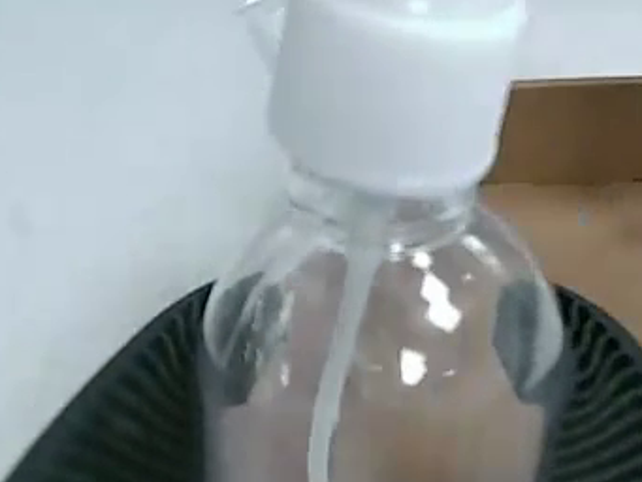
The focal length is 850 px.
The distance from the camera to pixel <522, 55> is 15 inches.
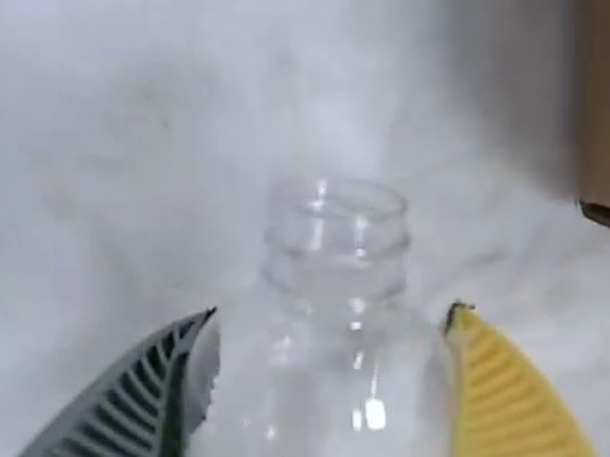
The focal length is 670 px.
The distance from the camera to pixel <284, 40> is 6 inches.
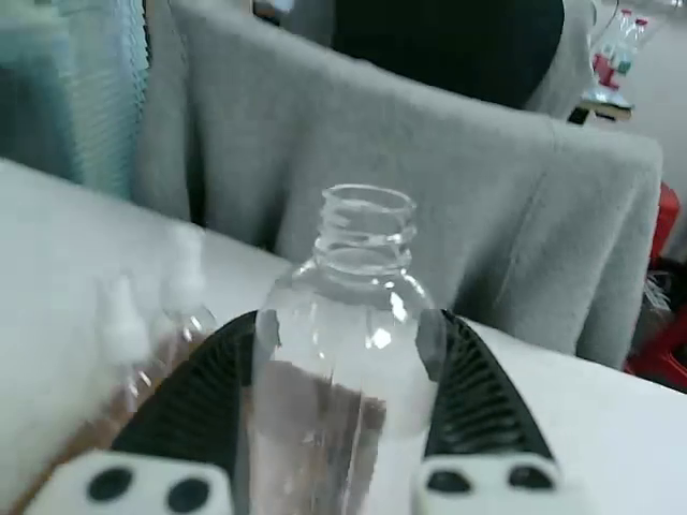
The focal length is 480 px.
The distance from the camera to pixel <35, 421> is 12 inches.
